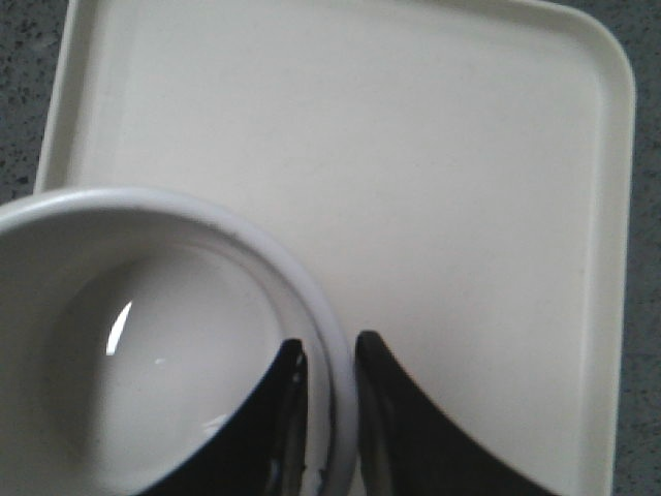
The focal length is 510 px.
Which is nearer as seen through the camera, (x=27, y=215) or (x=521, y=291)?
(x=27, y=215)

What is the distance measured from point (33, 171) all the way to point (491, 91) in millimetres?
179

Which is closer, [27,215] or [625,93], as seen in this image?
[27,215]

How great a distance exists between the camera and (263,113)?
19.6 centimetres

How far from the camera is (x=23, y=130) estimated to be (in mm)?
180

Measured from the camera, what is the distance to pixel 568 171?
0.716 ft

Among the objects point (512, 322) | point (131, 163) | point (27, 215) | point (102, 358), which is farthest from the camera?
point (512, 322)

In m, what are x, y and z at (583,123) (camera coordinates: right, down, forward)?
(0.110, -0.049, 0.221)

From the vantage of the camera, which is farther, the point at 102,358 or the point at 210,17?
the point at 210,17

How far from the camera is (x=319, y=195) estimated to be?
0.647 ft

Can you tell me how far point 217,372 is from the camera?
16.7 centimetres

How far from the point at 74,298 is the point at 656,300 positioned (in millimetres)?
231

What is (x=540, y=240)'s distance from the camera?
21.3 centimetres

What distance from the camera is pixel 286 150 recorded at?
0.196m

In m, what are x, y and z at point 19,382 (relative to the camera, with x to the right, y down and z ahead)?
(-0.086, 0.041, 0.143)

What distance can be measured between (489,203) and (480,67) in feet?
0.188

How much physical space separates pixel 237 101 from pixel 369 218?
0.222 ft

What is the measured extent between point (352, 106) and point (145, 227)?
104 millimetres

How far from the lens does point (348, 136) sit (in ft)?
0.661

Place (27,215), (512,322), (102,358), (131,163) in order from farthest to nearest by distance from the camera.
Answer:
(512,322)
(131,163)
(102,358)
(27,215)

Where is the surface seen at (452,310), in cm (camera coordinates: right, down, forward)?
(5.0, 3.0, 20.4)

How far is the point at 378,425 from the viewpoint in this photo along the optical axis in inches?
3.23
